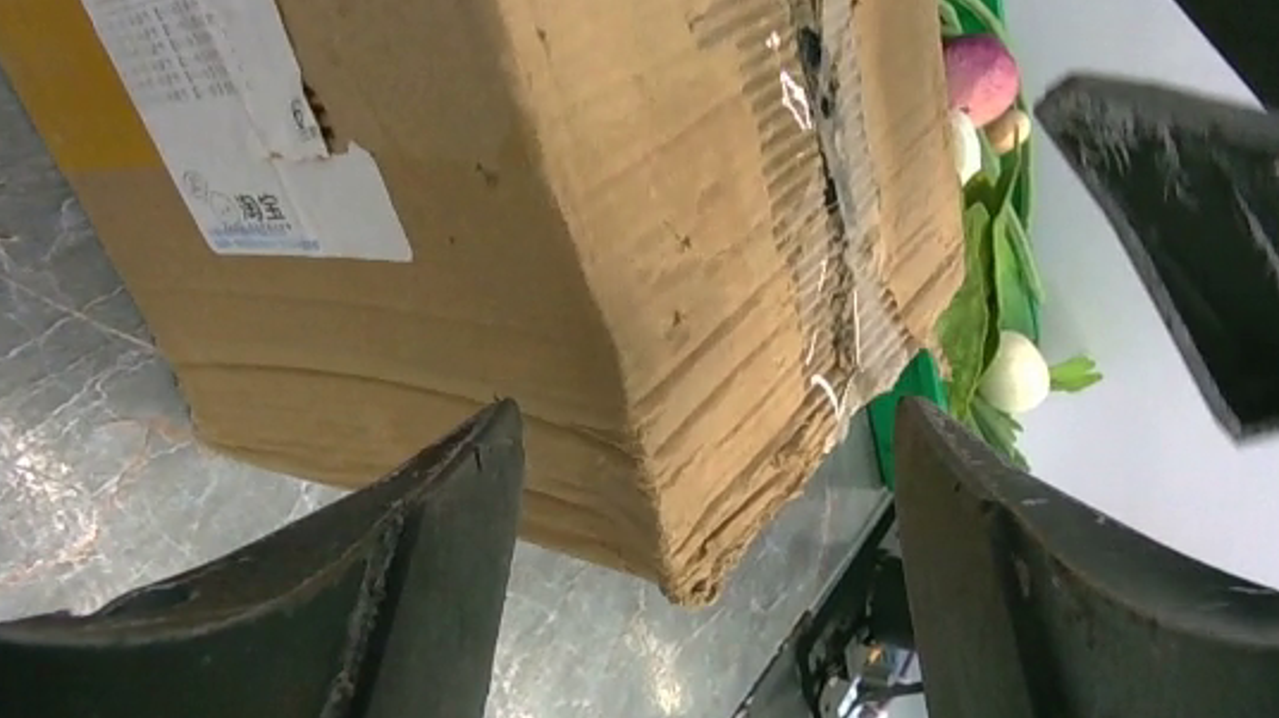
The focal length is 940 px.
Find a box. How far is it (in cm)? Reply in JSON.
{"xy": [468, 67], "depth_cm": 13.5}
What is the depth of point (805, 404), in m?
0.21
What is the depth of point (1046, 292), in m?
0.82
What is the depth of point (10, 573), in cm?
23.2
